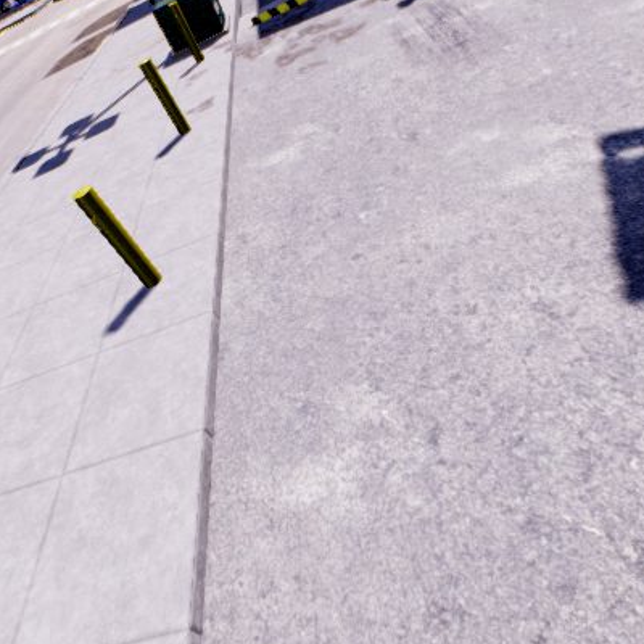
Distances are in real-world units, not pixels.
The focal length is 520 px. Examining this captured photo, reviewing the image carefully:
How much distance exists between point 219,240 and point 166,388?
201 cm

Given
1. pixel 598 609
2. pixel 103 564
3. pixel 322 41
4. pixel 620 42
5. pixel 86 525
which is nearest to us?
pixel 598 609

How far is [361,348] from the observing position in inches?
157

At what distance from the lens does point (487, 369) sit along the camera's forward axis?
347 cm

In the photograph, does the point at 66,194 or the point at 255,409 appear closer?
the point at 255,409

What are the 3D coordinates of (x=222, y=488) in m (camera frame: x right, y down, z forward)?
(-0.69, 1.14, 3.60)

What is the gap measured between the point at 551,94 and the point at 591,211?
6.63ft

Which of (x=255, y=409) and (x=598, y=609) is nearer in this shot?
(x=598, y=609)

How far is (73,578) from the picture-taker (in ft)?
11.1

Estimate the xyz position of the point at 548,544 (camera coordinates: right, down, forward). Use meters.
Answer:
(1.13, 1.11, 2.67)

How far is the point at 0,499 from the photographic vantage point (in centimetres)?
411

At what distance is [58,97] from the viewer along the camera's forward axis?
1542 centimetres

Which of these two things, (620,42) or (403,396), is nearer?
(403,396)

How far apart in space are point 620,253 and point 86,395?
448cm

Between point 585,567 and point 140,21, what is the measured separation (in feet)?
68.0

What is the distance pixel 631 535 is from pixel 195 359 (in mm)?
3223

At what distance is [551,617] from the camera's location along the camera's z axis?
2477 mm

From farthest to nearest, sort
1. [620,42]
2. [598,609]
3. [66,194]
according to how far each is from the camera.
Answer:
[66,194], [620,42], [598,609]

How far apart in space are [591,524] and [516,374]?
98 centimetres

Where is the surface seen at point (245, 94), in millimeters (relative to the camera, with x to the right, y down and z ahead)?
(-1355, -4032, 8886)

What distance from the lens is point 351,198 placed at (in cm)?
542

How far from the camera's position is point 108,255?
20.7 feet

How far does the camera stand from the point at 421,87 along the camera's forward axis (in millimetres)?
6561
